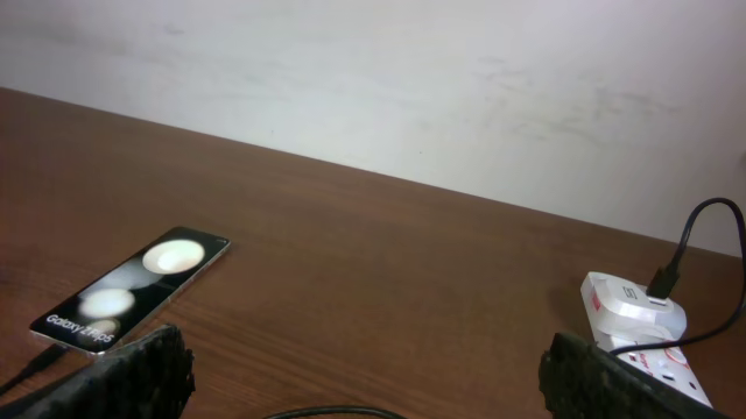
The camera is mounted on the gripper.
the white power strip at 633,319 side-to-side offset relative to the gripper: 22.0 cm to the right.
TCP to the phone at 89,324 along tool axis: 15.6 cm.
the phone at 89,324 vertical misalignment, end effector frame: 13.4 cm down.
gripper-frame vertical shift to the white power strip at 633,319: 14.4 cm down.
